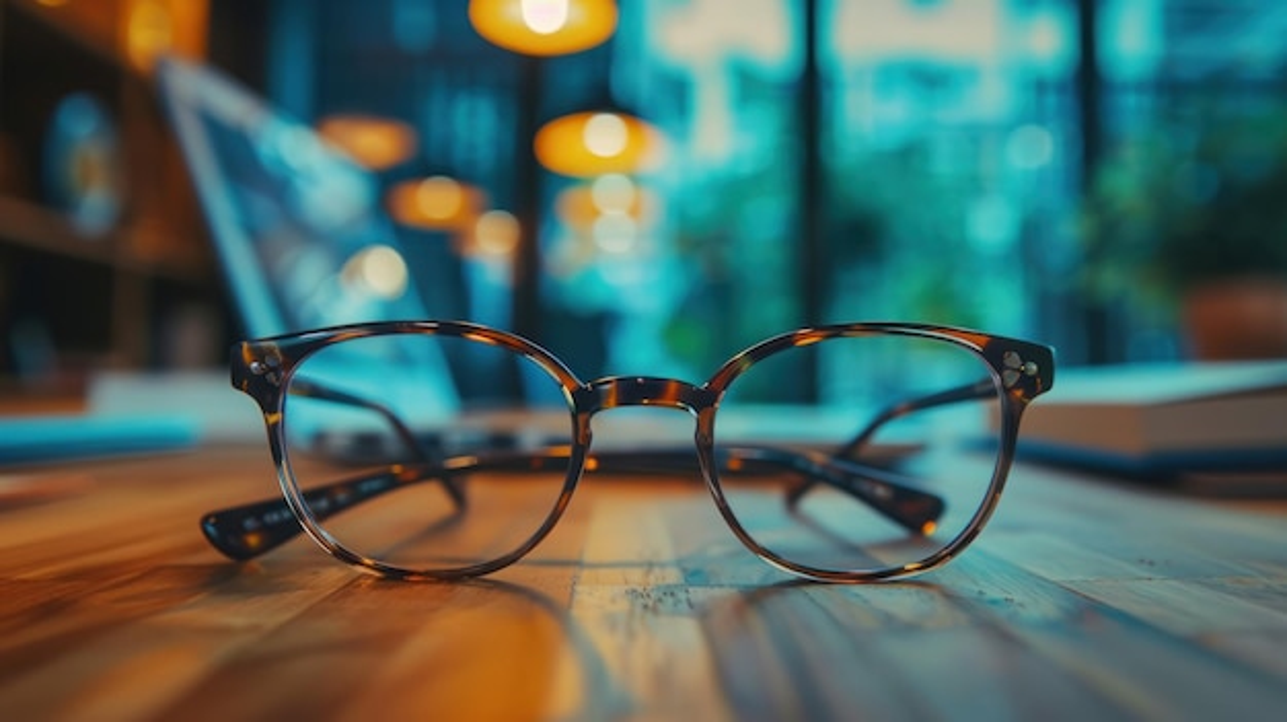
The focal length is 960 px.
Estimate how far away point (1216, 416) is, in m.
0.212
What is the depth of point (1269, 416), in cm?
21.0
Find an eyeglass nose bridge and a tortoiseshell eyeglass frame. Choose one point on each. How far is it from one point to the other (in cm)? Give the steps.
Eyeglass nose bridge: at (644, 393), depth ≈ 15.6 cm
Tortoiseshell eyeglass frame: at (597, 395), depth ≈ 15.3 cm
Offset in the image plane ≈ 0.8 cm
Depth offset = 15.6 − 15.3 = 0.3 cm
Straight-line distance = √(offset in the image plane² + depth offset²) = √(0.8² + 0.3²) = 0.9 cm
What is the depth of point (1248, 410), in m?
0.211
